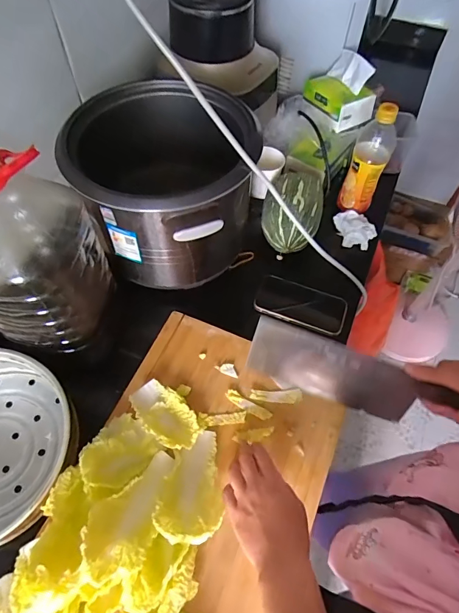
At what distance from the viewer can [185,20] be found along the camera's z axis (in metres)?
0.608

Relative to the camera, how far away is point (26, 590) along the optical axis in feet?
1.173

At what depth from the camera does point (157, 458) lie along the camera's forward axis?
502mm

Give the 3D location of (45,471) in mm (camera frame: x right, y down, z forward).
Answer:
(-240, 216, 503)

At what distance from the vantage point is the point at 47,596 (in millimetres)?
344

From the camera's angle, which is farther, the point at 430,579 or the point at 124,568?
the point at 124,568

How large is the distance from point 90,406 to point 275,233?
42.9cm

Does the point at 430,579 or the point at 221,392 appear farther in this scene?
the point at 221,392

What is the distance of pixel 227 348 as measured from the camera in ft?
1.921

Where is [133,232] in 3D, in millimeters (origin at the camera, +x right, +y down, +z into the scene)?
(-128, -99, 515)

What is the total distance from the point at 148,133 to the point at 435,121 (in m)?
1.098

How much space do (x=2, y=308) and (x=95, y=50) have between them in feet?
1.764

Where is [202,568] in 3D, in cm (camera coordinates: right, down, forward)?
(-3.1, 30.2, 44.4)

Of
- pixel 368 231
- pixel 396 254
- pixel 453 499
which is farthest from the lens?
pixel 396 254

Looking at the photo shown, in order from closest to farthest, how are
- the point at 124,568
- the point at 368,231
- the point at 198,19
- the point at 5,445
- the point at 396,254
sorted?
the point at 124,568, the point at 5,445, the point at 198,19, the point at 368,231, the point at 396,254

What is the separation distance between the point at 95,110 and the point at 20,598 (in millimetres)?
565

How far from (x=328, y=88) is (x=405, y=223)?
29.62 inches

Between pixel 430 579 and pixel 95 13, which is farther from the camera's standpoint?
pixel 95 13

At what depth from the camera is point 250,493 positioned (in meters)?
0.417

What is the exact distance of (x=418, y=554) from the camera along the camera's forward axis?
0.315m

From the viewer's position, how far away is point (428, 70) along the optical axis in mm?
1116

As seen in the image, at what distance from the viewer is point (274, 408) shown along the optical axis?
538 mm

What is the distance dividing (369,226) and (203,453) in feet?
1.624
